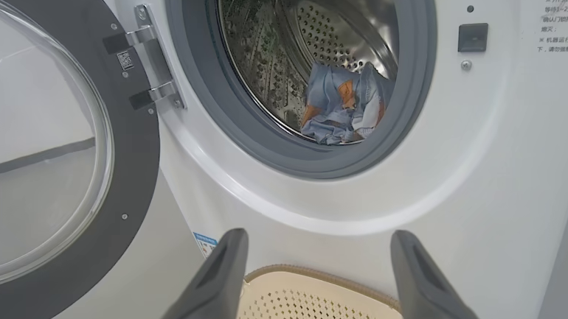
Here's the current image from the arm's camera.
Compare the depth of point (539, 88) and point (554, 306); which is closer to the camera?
Point (539, 88).
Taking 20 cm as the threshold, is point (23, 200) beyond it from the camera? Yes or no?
Yes.
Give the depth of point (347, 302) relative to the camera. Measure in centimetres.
51.9 cm.
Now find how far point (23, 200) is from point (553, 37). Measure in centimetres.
55.7 cm.
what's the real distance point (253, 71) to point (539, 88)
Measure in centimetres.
54.2 cm.
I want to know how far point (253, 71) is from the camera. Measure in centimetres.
73.7 cm.
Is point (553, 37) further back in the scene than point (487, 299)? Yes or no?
No.
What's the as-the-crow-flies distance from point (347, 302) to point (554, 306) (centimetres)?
35.7 cm.
